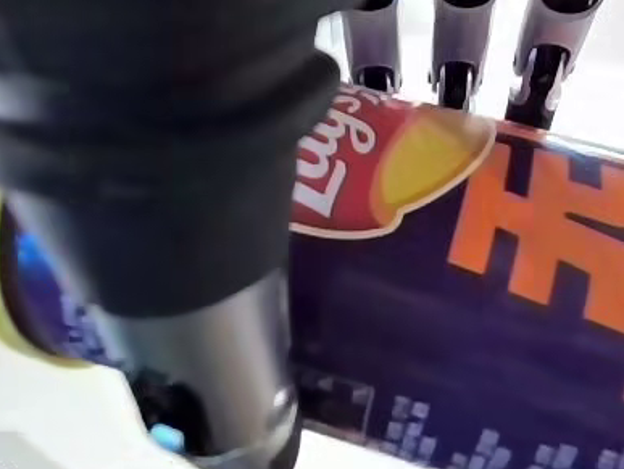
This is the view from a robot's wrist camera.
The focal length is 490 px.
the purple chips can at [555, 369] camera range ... 8 cm.
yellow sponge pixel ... Not in view.
